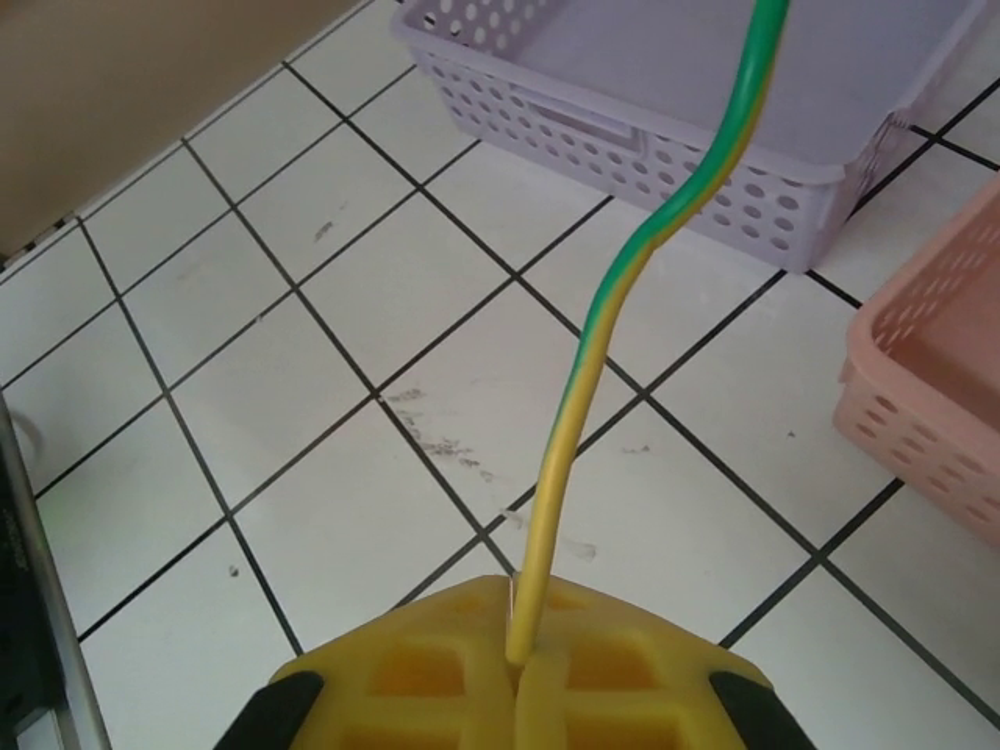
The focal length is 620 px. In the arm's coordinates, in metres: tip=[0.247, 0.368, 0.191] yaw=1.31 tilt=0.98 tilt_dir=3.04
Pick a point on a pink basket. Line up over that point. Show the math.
Pink basket: at (917, 405)
Going straight down, the gripper lands at: (621, 673)
Gap right in the picture ~ 0.102 m
Gap up in the picture ~ 0.064 m
Picture right, in the arm's axes = (cos(yaw), sin(yaw)) = (cos(1.31), sin(1.31)) = (0.258, 0.966)
Picture up, in the arm's axes = (-sin(yaw), cos(yaw)) = (-0.966, 0.258)
Move = gap right * picture right + gap up * picture up = 0.102 * (0.258, 0.966) + 0.064 * (-0.966, 0.258) = (-0.036, 0.115) m
Target = tip + move = (0.247, 0.368) + (-0.036, 0.115) = (0.211, 0.483) m
Distance to move = sqrt((-0.036)**2 + 0.115**2) = 0.121 m
Lined up before moving (within 0.02 m)? 0.121 >= 0.02, so no
